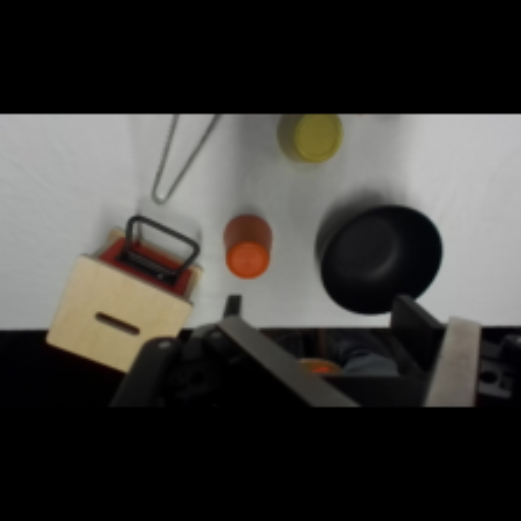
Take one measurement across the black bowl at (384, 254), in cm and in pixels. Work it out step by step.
Physical span ≈ 17.3 cm
Opposite edges: (326, 288), (436, 233)
Apparent span = √((436 - 326)² + (288 - 233)²) = 123 px
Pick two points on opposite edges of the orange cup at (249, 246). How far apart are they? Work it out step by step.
Physical span ≈ 6.0 cm
Opposite edges: (226, 246), (270, 246)
Apparent span = 270 - 226 = 44 px
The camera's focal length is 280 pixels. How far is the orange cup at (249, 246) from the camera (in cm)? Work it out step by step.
Depth = focal length · physical span / apparent span = 280 · 6.0 / 44 = 38.2 cm
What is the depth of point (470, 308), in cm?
53.0
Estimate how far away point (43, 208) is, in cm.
42.2
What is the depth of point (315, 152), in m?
0.322
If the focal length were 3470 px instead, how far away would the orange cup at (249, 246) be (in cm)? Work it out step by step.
Depth = focal length · physical span / apparent span = 3470 · 6.0 / 44 = 473.2 cm
